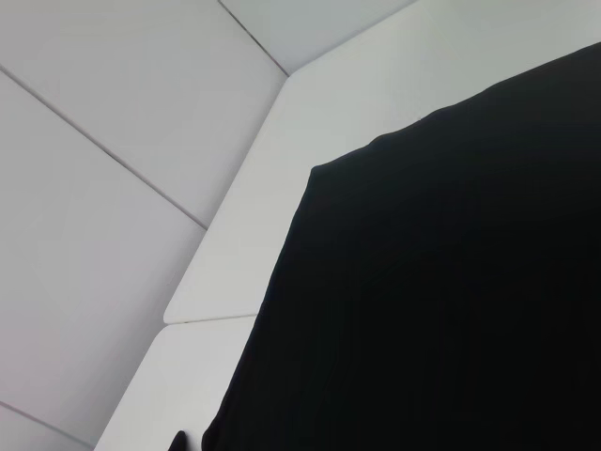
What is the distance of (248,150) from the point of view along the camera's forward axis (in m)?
1.114

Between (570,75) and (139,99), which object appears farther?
(139,99)

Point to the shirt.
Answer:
(451, 301)

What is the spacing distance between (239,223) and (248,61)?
0.377 m

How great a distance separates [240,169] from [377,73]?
320mm

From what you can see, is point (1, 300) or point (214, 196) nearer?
point (1, 300)

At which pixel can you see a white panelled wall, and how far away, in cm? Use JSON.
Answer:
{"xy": [95, 141], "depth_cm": 90.2}

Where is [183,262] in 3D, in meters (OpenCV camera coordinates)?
(-0.215, 0.063, 0.995)

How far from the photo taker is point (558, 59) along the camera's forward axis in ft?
1.814

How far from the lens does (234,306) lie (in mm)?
767

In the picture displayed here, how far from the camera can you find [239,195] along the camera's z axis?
99.3 centimetres

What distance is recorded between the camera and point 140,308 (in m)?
0.942

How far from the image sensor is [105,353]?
90.7cm

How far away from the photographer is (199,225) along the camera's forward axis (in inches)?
40.13

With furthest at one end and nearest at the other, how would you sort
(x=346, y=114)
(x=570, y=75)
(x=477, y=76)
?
(x=346, y=114), (x=477, y=76), (x=570, y=75)

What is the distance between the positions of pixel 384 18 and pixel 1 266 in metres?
0.731

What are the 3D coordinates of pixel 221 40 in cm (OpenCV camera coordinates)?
(-16.1, -35.0, 107.8)

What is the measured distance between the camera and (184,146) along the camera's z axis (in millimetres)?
1012

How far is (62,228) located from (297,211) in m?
0.378
